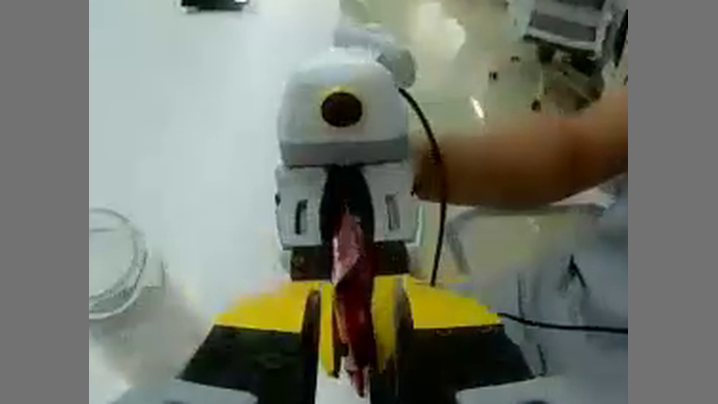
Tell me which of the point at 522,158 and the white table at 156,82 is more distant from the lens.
The white table at 156,82 is the farther one.
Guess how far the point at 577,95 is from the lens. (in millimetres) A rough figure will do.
Approximately 2171 millimetres.
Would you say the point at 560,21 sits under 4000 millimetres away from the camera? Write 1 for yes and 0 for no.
1
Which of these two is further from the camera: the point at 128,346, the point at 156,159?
I'd go with the point at 156,159.
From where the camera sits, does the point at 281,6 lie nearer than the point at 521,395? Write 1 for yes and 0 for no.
0
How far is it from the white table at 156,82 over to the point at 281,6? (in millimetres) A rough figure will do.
Close to 397 millimetres.
